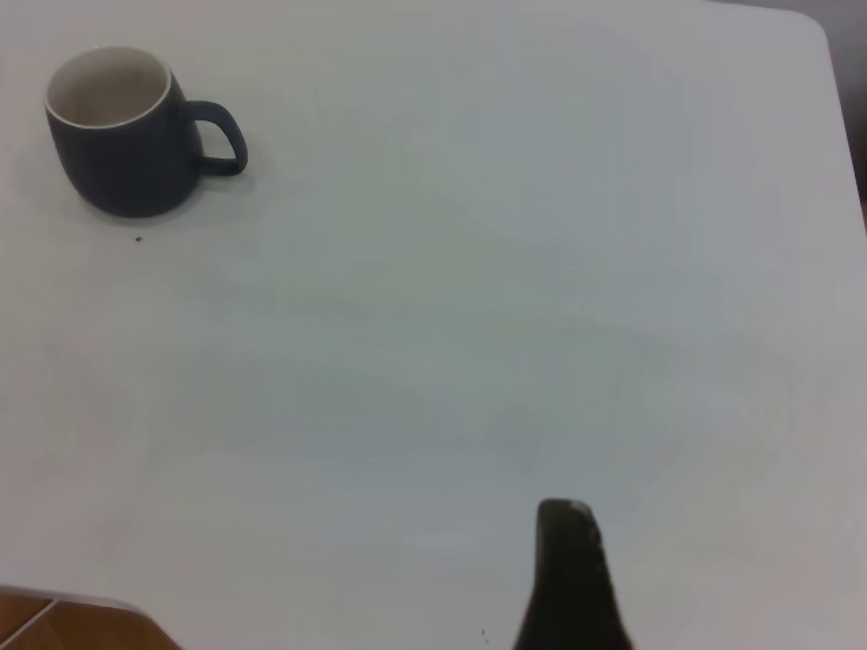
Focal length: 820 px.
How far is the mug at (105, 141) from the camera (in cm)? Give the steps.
True span ~ 9.2 cm
Edges: (63, 164), (185, 100)
Span in pixels = sqrt((185 - 63)**2 + (164 - 100)**2) = 138 px
Distance = focal length * true span / span in pixels = 820 * 9.2 / 138 = 54.7 cm
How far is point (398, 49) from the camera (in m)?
0.683
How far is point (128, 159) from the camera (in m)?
0.532
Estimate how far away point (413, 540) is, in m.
0.470
